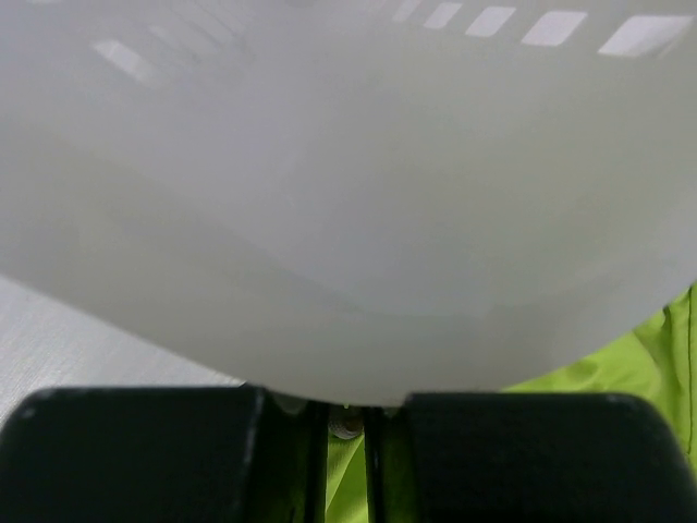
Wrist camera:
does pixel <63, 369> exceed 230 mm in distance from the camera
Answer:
No
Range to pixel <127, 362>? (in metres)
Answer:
0.145
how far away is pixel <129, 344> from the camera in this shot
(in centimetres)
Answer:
14.3
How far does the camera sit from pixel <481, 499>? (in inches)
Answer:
1.1
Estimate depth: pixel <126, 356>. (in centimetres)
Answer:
14.4
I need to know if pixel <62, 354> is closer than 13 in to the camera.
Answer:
Yes
